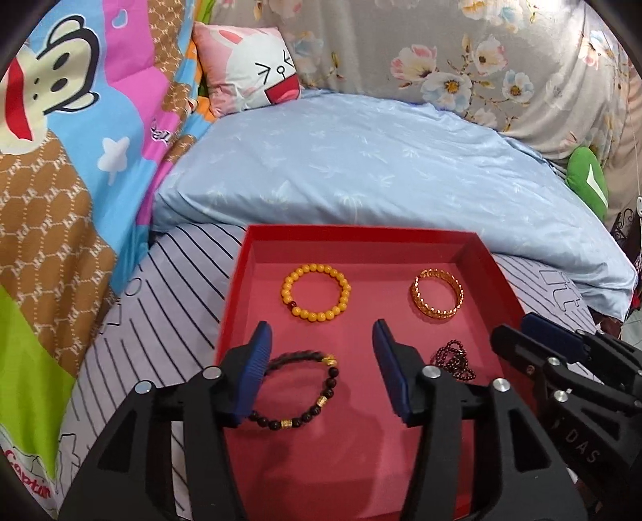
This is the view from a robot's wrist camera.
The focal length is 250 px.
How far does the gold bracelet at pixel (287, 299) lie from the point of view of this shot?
Somewhere near 21.4 centimeters.
